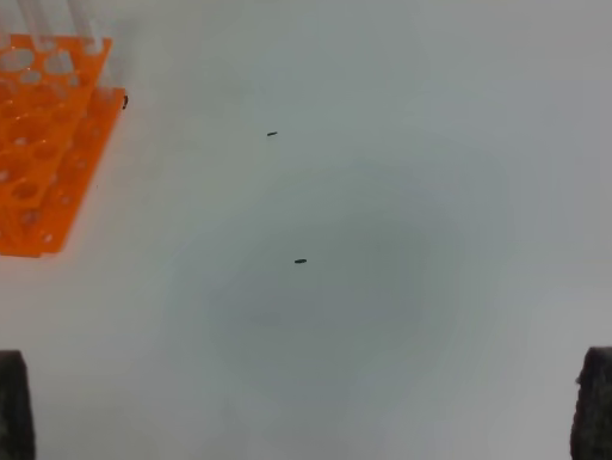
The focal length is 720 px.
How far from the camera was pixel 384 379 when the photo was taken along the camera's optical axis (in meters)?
0.42

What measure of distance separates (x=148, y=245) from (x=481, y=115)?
0.885ft

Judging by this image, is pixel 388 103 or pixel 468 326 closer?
pixel 468 326

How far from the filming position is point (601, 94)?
0.57m

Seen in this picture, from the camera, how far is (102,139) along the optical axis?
53.9 centimetres

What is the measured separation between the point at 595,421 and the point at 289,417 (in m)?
0.31

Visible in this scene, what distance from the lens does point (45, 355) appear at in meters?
0.43

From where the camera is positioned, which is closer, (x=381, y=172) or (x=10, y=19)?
(x=381, y=172)

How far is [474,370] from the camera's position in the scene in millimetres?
421

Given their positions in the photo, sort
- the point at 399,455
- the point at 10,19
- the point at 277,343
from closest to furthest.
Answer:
the point at 399,455 → the point at 277,343 → the point at 10,19

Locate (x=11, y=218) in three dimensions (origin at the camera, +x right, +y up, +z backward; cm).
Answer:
(-18.3, 0.7, -44.9)

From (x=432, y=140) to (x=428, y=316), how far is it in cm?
15.6

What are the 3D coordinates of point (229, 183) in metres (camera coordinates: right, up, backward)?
(-0.055, 0.034, -0.520)

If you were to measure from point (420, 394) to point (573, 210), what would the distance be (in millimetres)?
178

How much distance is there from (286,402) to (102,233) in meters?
0.18

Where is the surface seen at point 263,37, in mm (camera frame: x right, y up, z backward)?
(-38, 168, -633)

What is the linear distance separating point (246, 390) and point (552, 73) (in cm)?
36.2

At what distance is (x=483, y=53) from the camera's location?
2.002 feet

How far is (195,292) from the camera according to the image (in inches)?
18.09

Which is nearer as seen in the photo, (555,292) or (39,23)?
(555,292)

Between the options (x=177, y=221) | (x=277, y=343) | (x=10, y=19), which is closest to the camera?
(x=277, y=343)

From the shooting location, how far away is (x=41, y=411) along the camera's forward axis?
40.8 centimetres

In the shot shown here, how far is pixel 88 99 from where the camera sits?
539 mm
